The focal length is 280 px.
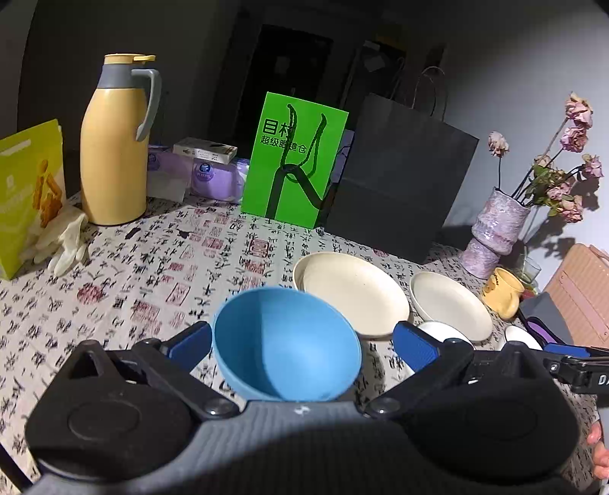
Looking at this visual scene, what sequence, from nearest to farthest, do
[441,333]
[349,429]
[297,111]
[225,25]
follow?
[349,429], [441,333], [297,111], [225,25]

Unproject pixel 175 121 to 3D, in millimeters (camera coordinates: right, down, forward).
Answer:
(-1264, -1301, 2397)

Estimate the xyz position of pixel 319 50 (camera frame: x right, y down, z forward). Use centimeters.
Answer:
(25.4, -319.4, 366.5)

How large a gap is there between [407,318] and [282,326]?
0.210 meters

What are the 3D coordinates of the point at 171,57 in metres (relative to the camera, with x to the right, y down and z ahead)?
(-1.261, -1.872, 2.024)

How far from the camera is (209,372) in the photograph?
28.7 centimetres

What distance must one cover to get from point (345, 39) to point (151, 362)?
4.865 metres

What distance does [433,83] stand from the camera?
1821 millimetres

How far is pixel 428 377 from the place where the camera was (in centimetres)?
7.3

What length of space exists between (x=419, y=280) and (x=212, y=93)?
336.1 centimetres

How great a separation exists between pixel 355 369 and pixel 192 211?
47.4cm

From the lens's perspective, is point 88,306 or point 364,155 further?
point 364,155

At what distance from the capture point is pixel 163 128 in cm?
240.7

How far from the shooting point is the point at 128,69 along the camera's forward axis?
336mm

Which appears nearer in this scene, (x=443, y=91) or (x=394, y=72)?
(x=443, y=91)

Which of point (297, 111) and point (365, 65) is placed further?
point (365, 65)

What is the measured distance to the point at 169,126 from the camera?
7.912 feet

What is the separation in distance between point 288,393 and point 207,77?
320.4 cm

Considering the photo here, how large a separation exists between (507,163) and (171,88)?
2.780 m

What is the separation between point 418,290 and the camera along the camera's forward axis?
55.2 centimetres

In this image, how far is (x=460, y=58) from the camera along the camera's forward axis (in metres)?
1.455

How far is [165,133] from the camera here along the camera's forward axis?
2432 mm

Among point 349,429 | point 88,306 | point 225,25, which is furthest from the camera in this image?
point 225,25
